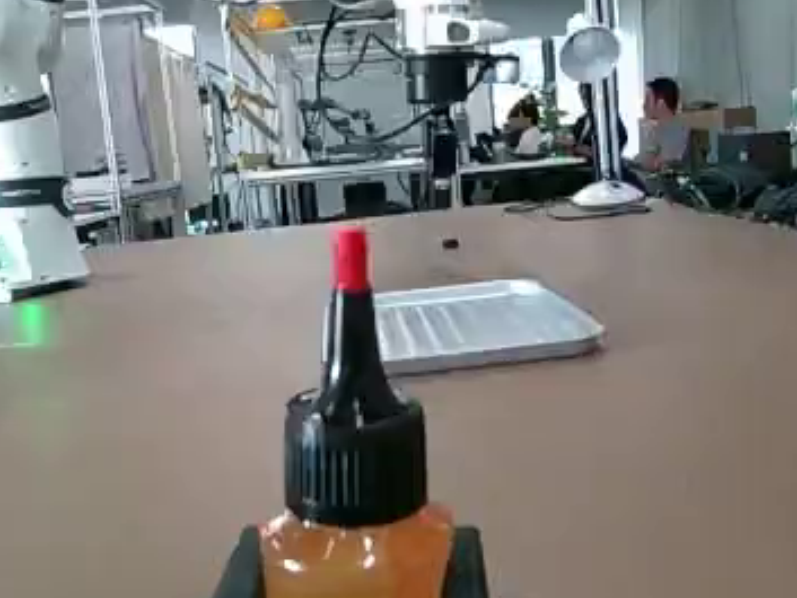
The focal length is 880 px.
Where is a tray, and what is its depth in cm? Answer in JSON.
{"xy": [497, 321], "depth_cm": 71.7}
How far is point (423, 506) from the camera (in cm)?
13.5
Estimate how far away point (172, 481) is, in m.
0.433
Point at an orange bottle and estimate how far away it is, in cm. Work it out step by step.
Position in the image: (357, 551)
Edge pixels: (287, 511), (441, 511)
Size in pixels = 441 − 287 = 154 px
Real size ≈ 2.4 cm
Distance from the camera = focal length × real size ÷ size in pixels = 880 × 2.4 ÷ 154 = 13.7 cm
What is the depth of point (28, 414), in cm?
57.8
